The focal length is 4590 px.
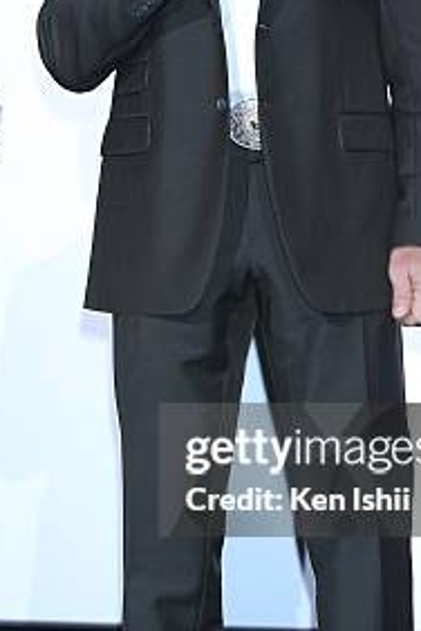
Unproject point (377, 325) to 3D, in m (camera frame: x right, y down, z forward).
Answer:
(0.22, 0.01, 5.93)

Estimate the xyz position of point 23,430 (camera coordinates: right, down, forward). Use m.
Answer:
(-0.33, 0.20, 8.07)

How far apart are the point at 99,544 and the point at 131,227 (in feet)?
7.26

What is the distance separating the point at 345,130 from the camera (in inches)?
232

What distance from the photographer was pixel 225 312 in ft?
19.4

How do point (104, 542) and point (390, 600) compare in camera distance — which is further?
point (104, 542)

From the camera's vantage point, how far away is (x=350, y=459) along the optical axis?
5.97 m

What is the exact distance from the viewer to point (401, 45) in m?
5.96

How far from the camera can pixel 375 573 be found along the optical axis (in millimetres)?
5875

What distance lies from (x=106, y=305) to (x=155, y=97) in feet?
0.91

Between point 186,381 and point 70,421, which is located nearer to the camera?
point 186,381

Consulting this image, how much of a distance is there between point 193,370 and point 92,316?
6.97 feet

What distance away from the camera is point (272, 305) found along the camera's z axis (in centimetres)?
590

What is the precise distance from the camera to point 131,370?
592 cm

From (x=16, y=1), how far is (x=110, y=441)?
79cm

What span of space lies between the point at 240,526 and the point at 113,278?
6.89 feet

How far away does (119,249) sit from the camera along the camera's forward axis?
233 inches

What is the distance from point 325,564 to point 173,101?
629 millimetres

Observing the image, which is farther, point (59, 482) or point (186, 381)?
point (59, 482)

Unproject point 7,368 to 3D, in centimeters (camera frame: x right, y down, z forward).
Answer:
(-36, 9, 806)

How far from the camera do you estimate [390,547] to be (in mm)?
5933
